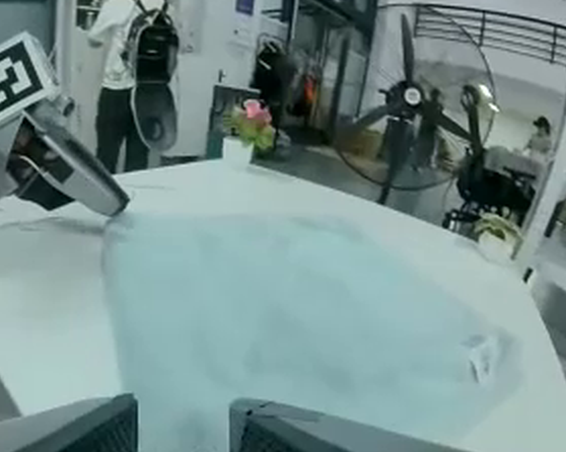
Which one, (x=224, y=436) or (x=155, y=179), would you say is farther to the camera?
(x=155, y=179)

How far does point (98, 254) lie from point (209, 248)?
11.8cm

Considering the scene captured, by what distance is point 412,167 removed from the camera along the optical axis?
1420 millimetres

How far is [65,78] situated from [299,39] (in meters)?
3.666

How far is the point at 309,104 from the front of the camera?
15.945ft

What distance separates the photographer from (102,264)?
9.55 inches

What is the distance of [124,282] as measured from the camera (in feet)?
0.747

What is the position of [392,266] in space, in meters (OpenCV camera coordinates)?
(0.141, 0.050, 0.401)

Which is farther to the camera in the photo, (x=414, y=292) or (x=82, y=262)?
(x=414, y=292)

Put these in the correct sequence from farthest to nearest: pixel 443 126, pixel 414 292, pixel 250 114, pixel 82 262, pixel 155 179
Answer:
pixel 443 126, pixel 250 114, pixel 155 179, pixel 414 292, pixel 82 262

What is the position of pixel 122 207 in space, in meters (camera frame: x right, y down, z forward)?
(-0.154, -0.020, 0.269)

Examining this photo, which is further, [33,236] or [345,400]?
[33,236]

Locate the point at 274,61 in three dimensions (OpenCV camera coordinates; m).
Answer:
(-0.018, -2.126, 3.834)

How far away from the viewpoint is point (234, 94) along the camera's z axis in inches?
140.60

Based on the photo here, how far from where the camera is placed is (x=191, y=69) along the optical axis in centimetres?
283.2

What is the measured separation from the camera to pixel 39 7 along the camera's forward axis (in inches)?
77.45

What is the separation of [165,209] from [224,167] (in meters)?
0.326

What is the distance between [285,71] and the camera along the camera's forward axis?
3.827 metres

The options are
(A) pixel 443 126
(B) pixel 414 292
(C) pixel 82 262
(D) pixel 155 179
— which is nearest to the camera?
(C) pixel 82 262

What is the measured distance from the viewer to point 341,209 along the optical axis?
0.586 m

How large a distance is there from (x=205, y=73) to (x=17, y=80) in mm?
3212

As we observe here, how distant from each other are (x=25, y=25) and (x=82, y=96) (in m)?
1.100

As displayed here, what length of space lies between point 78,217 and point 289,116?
179.69 inches
